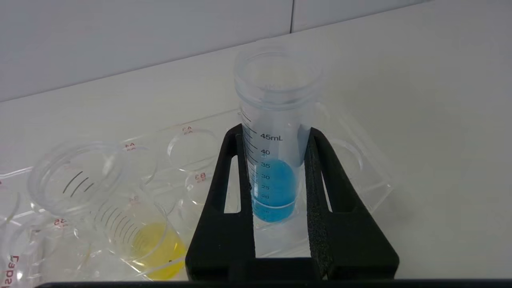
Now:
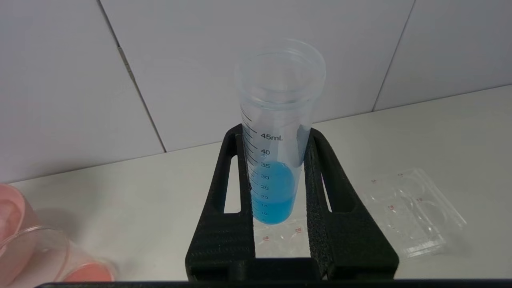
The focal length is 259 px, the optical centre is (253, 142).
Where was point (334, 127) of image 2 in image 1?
[237, 54]
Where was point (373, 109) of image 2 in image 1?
[295, 27]
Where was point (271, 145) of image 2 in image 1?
moved
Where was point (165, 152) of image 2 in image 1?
out of view
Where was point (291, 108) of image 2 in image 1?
moved
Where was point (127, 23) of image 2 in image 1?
out of view
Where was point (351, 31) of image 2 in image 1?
out of view
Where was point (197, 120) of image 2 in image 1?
out of view
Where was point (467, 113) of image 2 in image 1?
[424, 26]
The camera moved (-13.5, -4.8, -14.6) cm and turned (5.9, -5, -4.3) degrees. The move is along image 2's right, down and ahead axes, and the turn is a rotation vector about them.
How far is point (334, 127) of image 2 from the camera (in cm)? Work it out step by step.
In image 1: (237, 54)
Lens distortion: small
Without the rotation = (237, 54) rotated by (-5.9, 5, 4.3) degrees = (265, 83)
Parallax in x = 265 - 334 = -69 px
Pixels from centre = 265 - 253 = 12 px
Depth = (focal length · move right - pixels from centre · move ahead) / parallax = (259 · (-13.5) - 12 · (-14.6)) / (-69) = (-3496.5 - (-175.2)) / (-69) = -3321.3 / (-69) = 48.1 cm
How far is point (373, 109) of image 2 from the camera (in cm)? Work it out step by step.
In image 1: (295, 27)
Lens distortion: small
Without the rotation = (295, 27) rotated by (-5.9, 5, 4.3) degrees = (324, 60)
Parallax in x = 324 - 373 = -49 px
Pixels from centre = 324 - 253 = 71 px
Depth = (focal length · move right - pixels from centre · move ahead) / parallax = (259 · (-13.5) - 71 · (-14.6)) / (-49) = (-3496.5 - (-1036.6)) / (-49) = -2459.9 / (-49) = 50.2 cm
